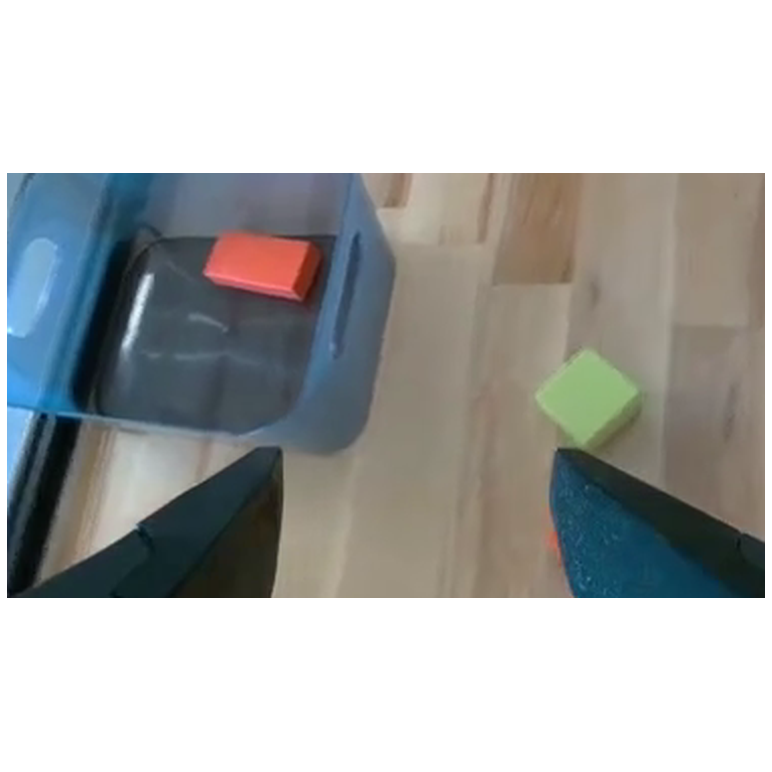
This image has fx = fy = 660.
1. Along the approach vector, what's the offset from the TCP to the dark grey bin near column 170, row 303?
28.8 cm
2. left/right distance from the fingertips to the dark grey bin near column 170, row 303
13.1 cm to the left
